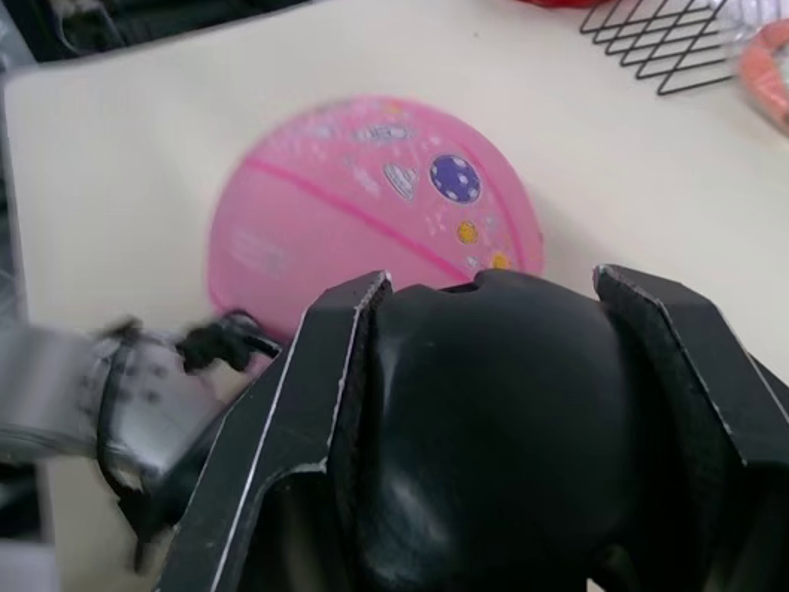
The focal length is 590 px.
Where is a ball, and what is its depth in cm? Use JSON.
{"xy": [372, 182], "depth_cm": 26.1}
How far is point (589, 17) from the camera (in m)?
0.70
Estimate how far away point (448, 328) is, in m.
0.07
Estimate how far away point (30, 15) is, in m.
1.16
